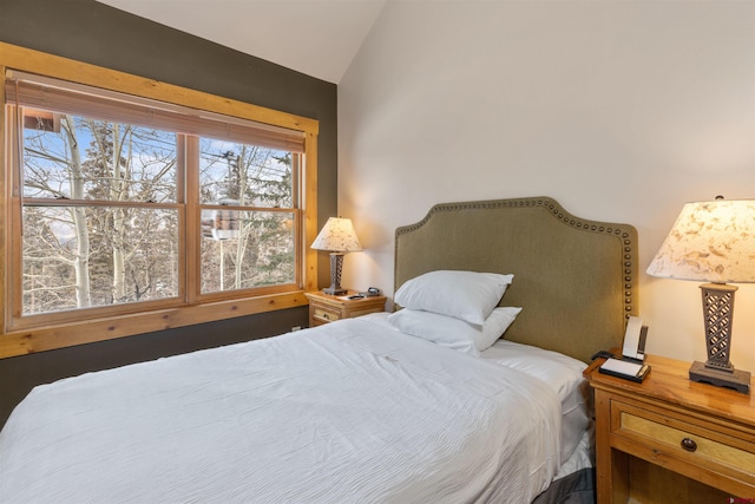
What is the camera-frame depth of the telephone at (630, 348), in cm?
139.5
